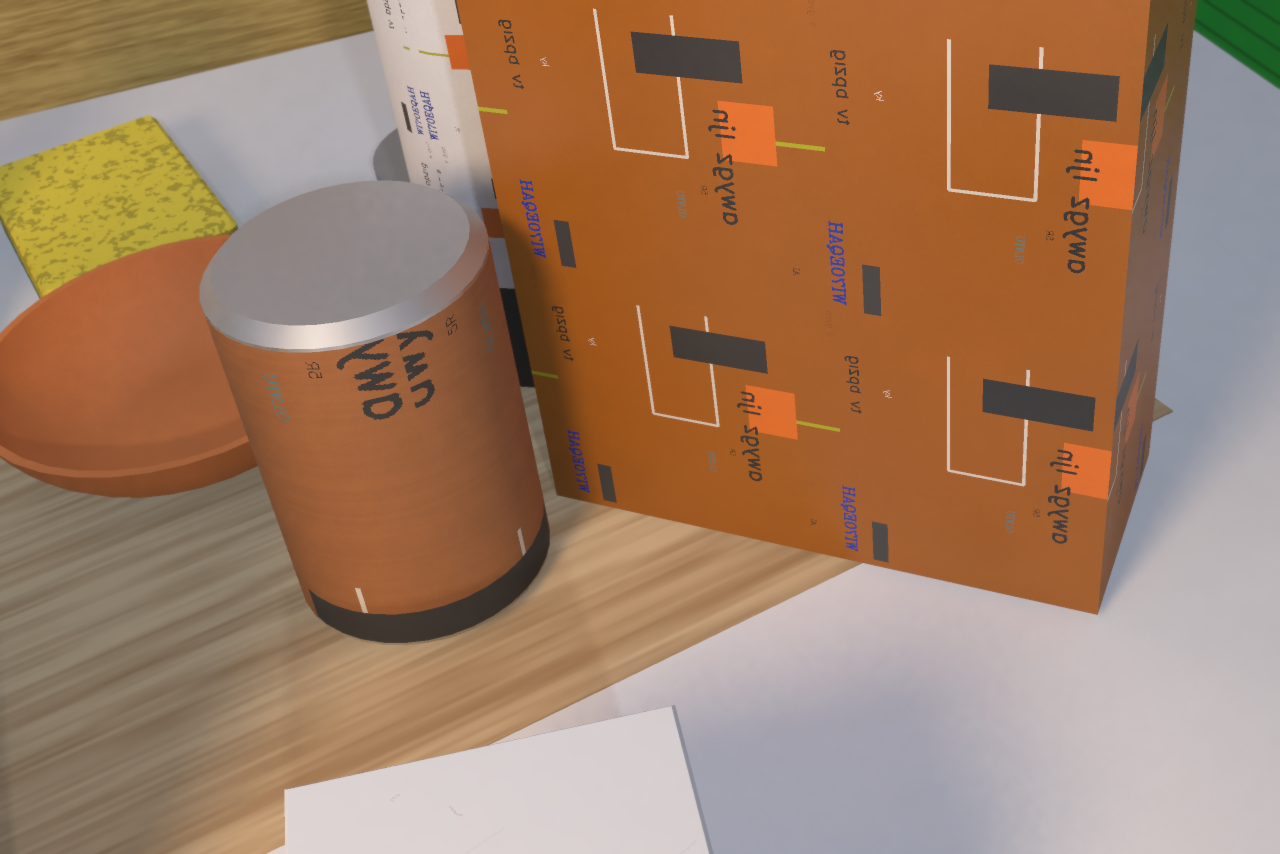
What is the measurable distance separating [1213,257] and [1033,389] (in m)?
0.193

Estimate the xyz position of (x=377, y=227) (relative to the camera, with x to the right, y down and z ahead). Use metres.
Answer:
(-0.067, -0.051, 0.411)

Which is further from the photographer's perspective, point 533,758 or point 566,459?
point 566,459

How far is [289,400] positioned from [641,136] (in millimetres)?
107

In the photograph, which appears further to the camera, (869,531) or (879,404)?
(869,531)

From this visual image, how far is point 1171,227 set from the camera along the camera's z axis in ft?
1.375

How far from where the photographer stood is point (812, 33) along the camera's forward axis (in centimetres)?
35.3

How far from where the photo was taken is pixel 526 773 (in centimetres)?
29.4

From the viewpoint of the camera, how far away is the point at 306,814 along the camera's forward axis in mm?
293

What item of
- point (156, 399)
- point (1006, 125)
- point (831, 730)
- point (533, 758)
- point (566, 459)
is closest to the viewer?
point (533, 758)

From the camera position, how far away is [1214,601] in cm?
42.6

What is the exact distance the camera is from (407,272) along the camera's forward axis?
1.287 ft

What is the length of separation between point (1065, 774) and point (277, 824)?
19.6cm

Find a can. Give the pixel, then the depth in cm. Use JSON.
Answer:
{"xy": [382, 407], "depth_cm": 39.2}

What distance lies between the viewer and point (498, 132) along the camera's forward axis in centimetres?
40.8

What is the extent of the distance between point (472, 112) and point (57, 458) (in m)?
0.178

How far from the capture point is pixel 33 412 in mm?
531

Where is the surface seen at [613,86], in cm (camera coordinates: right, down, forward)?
(-0.6, -8.1, 38.4)
